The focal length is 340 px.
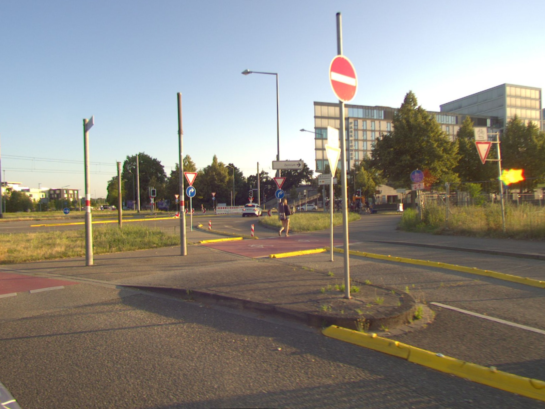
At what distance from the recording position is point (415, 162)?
132ft

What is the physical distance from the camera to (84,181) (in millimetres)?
8213

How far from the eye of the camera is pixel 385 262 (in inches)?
330

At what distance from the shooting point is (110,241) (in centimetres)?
1213

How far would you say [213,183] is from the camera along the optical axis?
76.9m

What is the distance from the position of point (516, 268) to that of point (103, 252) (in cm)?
1086

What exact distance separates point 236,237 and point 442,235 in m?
8.31

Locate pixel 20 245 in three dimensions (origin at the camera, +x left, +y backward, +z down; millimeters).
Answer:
(8898, -11449, 1396)

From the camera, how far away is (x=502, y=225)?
12.5 m

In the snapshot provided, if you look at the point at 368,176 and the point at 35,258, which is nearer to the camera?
the point at 35,258

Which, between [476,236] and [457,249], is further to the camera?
[476,236]

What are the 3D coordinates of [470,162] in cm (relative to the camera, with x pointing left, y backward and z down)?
(-2582, -4626, -541)

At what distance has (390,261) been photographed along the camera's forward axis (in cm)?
844

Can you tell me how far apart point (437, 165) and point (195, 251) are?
35859 millimetres

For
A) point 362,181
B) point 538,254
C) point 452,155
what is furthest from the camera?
point 362,181

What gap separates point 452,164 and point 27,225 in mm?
45292

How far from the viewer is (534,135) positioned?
49927mm

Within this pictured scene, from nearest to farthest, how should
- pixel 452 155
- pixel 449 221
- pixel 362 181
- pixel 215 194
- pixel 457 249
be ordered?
pixel 457 249, pixel 449 221, pixel 452 155, pixel 215 194, pixel 362 181

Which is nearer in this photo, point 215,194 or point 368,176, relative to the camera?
point 215,194

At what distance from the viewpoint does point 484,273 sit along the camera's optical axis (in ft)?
22.5

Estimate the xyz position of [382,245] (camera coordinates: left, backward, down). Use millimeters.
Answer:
(-3739, -11892, 1358)

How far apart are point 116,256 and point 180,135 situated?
13.1 feet

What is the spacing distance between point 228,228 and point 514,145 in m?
48.7
